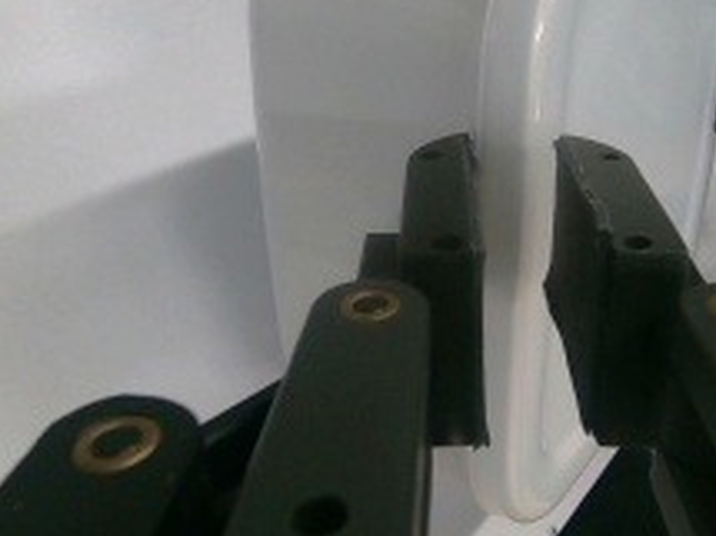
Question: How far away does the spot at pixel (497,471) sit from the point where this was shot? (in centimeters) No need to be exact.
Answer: around 13 cm

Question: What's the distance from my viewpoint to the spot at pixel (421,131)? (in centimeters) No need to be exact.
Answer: around 14 cm

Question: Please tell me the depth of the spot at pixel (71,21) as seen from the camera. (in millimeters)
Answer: around 184 mm

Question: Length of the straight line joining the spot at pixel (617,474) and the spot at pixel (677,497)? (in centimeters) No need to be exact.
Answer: around 18 cm

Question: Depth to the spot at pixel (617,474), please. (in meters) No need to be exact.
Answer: around 0.25 m

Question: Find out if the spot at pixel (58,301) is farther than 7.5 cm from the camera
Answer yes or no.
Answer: yes

